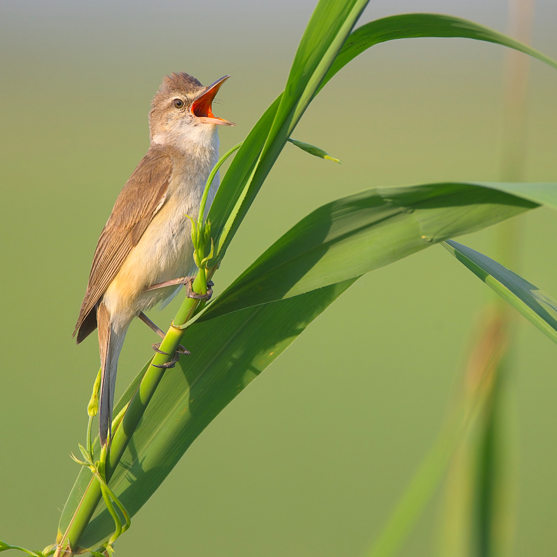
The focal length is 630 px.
Query: Work out how far the blade of grass seen at (196, 397) is from the camera's viewpoint. Reply in plain English.
Result: It's roughly 33.0cm from the lens.
